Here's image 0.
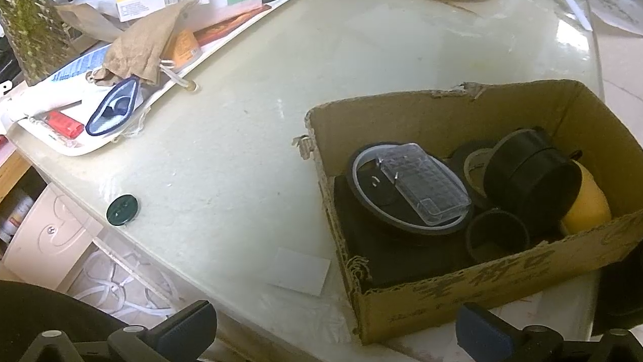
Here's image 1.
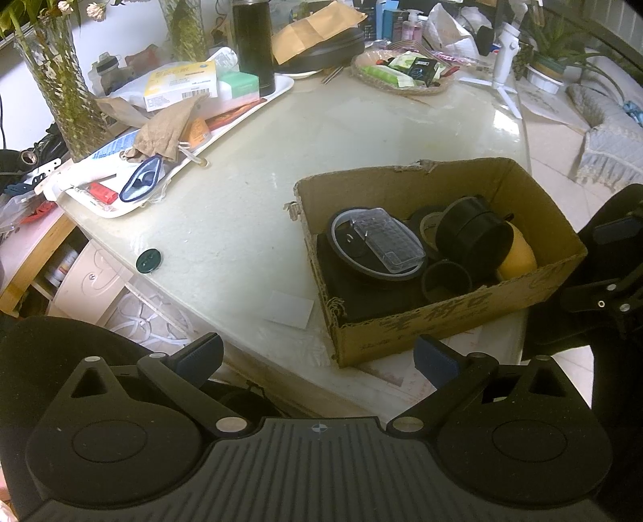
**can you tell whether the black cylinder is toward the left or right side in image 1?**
Right.

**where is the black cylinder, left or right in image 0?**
Right.

